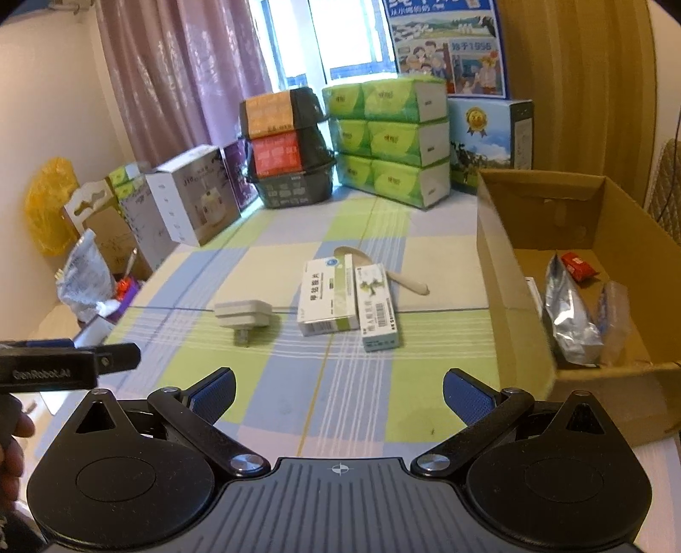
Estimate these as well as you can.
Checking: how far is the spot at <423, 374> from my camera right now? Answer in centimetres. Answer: 31.1
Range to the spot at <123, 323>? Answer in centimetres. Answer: 47.8
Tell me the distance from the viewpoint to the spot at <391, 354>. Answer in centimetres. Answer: 34.0
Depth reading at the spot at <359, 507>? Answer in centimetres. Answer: 4.6
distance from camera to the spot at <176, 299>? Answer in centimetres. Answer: 50.3
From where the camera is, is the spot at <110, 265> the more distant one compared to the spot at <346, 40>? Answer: No
